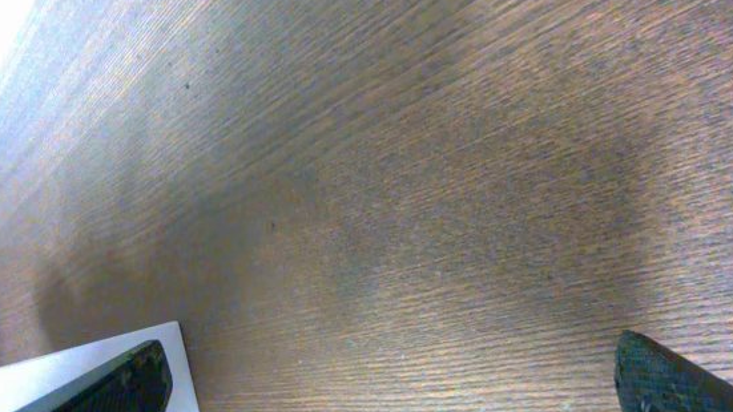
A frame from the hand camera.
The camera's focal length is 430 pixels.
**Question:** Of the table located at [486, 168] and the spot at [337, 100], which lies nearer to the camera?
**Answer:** the table located at [486, 168]

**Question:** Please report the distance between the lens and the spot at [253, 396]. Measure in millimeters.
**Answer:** ~219 mm

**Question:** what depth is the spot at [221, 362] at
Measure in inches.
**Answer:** ~9.2 in

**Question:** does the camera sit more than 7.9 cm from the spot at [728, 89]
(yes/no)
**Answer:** yes

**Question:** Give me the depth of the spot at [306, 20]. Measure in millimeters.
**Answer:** ~186 mm

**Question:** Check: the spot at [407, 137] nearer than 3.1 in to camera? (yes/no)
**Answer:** no

